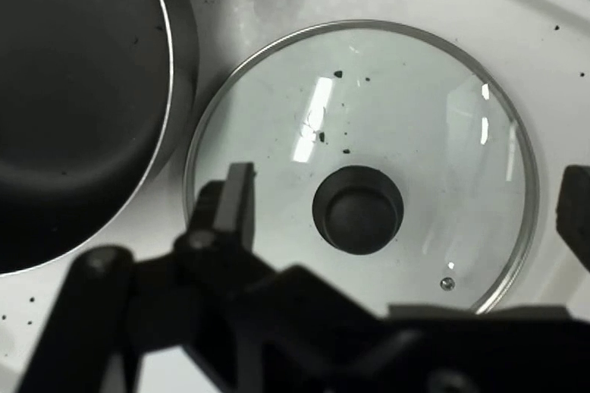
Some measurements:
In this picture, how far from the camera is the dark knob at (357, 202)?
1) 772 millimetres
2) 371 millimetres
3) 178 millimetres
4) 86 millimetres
2
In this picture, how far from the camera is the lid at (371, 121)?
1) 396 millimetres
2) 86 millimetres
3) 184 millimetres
1
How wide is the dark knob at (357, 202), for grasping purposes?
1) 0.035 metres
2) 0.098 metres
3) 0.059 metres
3
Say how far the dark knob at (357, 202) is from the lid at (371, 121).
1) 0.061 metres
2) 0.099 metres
1
